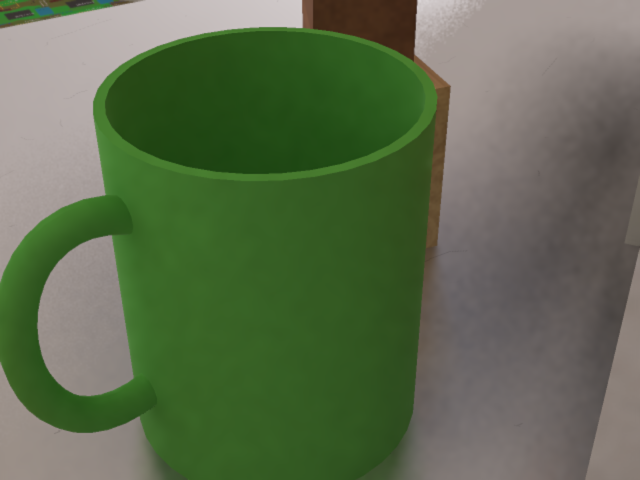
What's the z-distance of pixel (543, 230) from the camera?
Roughly 378 mm.

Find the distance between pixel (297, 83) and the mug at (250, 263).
Approximately 85 mm.

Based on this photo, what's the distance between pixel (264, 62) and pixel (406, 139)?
It comes to 76 mm.

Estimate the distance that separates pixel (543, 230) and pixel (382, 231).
167 mm or so.

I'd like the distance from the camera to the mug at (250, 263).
The camera is 220 mm from the mug at (250, 263).

